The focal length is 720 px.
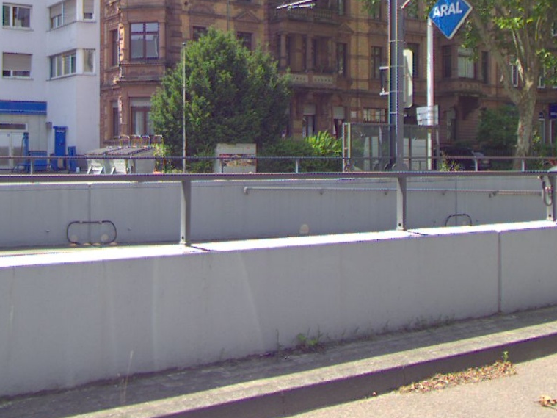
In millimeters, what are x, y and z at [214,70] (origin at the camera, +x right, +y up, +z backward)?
(-2723, 5703, -30580)

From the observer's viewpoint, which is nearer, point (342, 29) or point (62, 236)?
point (62, 236)

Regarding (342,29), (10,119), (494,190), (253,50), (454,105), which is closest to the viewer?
(494,190)

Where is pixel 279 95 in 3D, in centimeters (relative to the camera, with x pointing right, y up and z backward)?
(-2, 505, -3363)

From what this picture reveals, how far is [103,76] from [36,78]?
18.1ft

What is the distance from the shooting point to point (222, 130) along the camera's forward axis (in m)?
30.9

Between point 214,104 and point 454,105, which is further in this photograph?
point 454,105

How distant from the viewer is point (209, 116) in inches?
1217

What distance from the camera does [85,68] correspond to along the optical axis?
125 feet

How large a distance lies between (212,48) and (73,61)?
34.8ft

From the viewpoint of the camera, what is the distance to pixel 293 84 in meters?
39.7

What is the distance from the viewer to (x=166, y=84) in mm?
31603

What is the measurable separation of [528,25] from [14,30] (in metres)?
27.3

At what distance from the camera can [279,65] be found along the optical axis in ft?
129

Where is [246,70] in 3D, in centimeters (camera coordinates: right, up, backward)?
(-145, 599, -3261)

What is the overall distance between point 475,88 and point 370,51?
8473mm

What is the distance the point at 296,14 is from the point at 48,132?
52.1ft

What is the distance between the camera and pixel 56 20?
4103 cm

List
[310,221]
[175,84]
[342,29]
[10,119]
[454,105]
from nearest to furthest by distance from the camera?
[310,221] → [175,84] → [10,119] → [342,29] → [454,105]

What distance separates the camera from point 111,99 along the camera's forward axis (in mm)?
37699

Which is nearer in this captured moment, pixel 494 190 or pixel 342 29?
pixel 494 190

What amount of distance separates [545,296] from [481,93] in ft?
157

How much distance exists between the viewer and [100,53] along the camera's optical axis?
38015mm
